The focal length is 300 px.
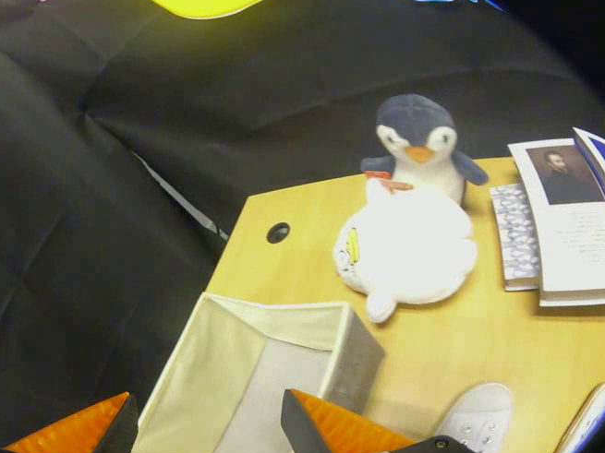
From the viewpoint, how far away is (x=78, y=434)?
0.203 ft

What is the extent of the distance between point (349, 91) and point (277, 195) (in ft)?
1.355

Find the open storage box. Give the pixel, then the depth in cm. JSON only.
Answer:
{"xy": [254, 405], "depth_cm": 38.8}

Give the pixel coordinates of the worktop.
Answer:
(494,349)

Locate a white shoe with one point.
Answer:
[475,422]

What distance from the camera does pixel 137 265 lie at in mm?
809

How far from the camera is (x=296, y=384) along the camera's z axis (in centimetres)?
39.1

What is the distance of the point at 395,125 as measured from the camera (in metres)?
0.385

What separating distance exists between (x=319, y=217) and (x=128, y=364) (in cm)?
73.2

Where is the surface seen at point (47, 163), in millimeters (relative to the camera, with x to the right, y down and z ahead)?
(-688, -252, 625)

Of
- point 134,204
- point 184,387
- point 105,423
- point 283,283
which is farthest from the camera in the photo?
point 134,204

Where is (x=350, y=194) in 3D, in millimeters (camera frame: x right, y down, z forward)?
(114, -87, 699)

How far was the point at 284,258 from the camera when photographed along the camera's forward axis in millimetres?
654

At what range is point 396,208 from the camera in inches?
16.52

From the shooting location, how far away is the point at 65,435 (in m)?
0.058

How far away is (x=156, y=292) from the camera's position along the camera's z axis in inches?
33.10

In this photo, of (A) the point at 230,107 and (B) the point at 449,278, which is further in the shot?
(A) the point at 230,107

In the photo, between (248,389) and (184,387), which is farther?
(248,389)

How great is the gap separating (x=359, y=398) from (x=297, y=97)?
2.010 feet

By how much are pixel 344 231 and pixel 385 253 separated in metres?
0.104
